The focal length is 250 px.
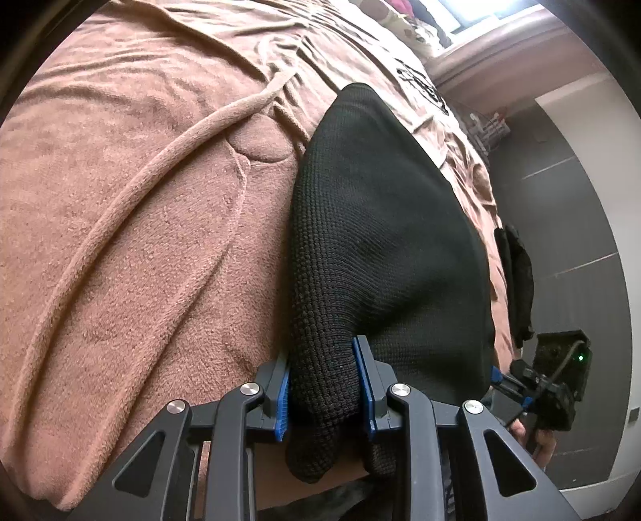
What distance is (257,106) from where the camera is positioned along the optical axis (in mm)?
144

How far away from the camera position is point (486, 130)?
122.4 centimetres

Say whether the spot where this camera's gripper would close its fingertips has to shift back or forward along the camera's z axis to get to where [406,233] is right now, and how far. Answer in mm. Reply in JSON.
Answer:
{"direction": "forward", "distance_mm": 44}

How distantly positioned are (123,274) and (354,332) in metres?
0.115

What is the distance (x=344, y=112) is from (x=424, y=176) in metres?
0.102

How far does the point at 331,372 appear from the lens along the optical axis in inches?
3.65

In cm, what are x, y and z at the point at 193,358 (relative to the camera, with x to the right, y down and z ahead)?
(-5.7, 3.6, 9.2)

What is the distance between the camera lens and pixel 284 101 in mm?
173

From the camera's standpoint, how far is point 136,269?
8.5cm

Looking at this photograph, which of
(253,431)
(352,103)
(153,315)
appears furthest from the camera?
(352,103)

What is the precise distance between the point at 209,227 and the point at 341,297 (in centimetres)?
7.6

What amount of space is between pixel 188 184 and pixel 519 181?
1878mm

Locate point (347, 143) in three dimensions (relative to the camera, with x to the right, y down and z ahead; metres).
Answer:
(0.019, -0.102, 0.168)

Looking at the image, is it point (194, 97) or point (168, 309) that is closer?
point (168, 309)

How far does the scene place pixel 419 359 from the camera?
0.151m

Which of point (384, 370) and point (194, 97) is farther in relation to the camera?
point (194, 97)

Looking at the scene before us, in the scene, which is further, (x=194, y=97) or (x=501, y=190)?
(x=501, y=190)

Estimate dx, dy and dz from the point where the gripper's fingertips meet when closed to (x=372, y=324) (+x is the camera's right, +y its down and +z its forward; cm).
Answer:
(2.8, -0.8, 0.5)

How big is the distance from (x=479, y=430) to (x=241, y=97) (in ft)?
0.788

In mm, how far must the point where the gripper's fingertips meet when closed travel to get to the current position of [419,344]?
71

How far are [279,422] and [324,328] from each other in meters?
0.046

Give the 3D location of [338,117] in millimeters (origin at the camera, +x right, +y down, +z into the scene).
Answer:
(13, -137, 177)

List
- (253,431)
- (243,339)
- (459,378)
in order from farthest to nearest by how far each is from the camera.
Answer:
(459,378)
(243,339)
(253,431)

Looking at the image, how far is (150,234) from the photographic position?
0.093m

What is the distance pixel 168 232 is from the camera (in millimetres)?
100

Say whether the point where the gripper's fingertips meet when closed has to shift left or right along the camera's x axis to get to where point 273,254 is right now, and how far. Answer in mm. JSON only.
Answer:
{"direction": "left", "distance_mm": 28}

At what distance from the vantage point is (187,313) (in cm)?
9.6
